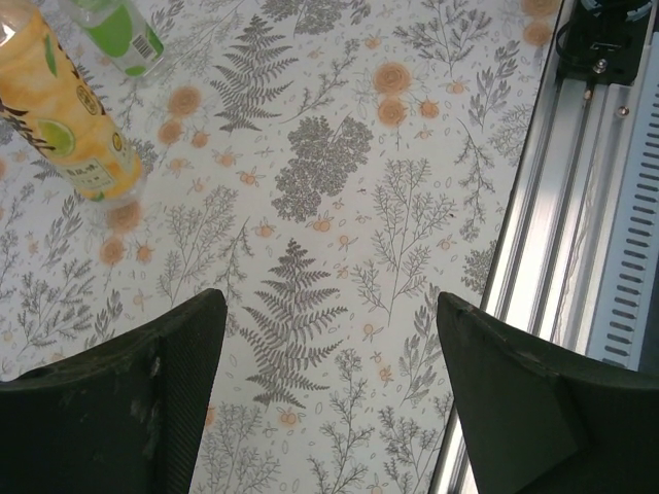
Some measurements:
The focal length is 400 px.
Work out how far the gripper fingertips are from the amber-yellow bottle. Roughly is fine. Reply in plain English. 0.26 m from the fingertips.
